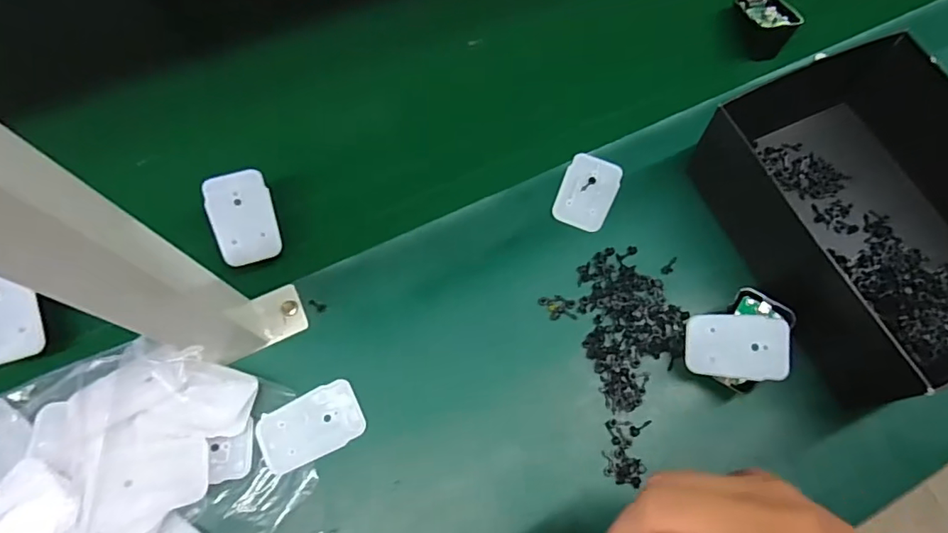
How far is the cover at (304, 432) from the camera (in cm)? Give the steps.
Edge pixels: (261, 453), (359, 403)
Physical span ≈ 7.7 cm
Span in the image = √((359 - 261)² + (453 - 403)²) = 110 px
Focal length ≈ 530 px
Depth = focal length · physical span / span in the image = 530 · 7.7 / 110 = 37.1 cm
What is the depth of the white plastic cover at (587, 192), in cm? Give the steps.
Edge pixels: (600, 158), (573, 227)
Physical span ≈ 6.2 cm
Span in the image = √((600 - 573)² + (227 - 158)²) = 74 px
Depth = focal length · physical span / span in the image = 530 · 6.2 / 74 = 44.4 cm
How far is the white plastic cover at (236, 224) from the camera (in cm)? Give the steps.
Edge pixels: (231, 173), (255, 263)
Physical span ≈ 7.1 cm
Span in the image = √((255 - 231)² + (263 - 173)²) = 93 px
Depth = focal length · physical span / span in the image = 530 · 7.1 / 93 = 40.5 cm
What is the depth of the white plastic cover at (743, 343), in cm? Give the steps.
Edge pixels: (684, 346), (790, 349)
Physical span ≈ 7.5 cm
Span in the image = √((790 - 684)² + (349 - 346)²) = 106 px
Depth = focal length · physical span / span in the image = 530 · 7.5 / 106 = 37.5 cm
